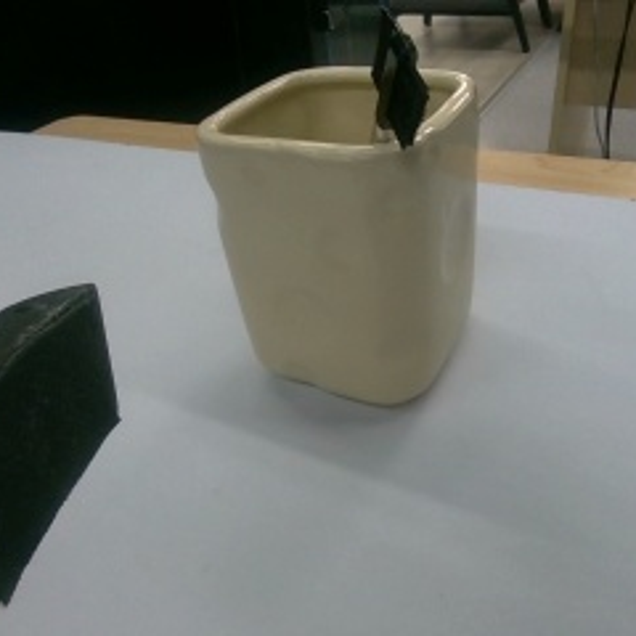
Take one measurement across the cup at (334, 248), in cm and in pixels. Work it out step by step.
Physical size ≈ 12.9 cm
Edges: (330, 391), (341, 68)
Size in the image = sqrt((341 - 330)^2 + (391 - 68)^2) = 323 px
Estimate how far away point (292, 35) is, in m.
1.38
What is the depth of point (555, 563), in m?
0.17
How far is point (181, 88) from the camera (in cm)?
143.0
